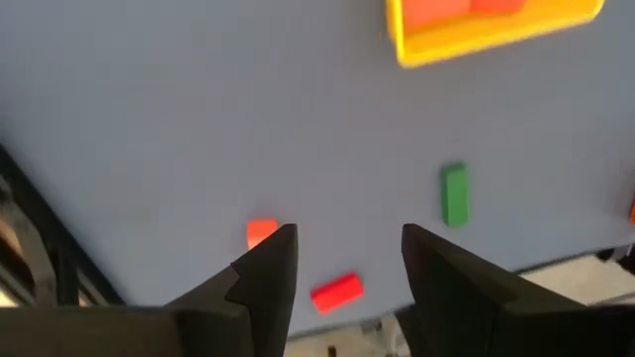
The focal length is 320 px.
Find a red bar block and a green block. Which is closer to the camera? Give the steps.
Red bar block: at (340, 292), depth ≈ 38.7 cm
Green block: at (454, 189), depth ≈ 34.1 cm
Compare the depths: 34.1 < 38.7
Closer to the camera: green block
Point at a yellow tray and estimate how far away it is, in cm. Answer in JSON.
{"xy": [444, 41], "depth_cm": 23.4}
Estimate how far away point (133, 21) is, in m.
0.23
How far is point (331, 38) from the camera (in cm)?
26.0
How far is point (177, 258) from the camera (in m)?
0.34
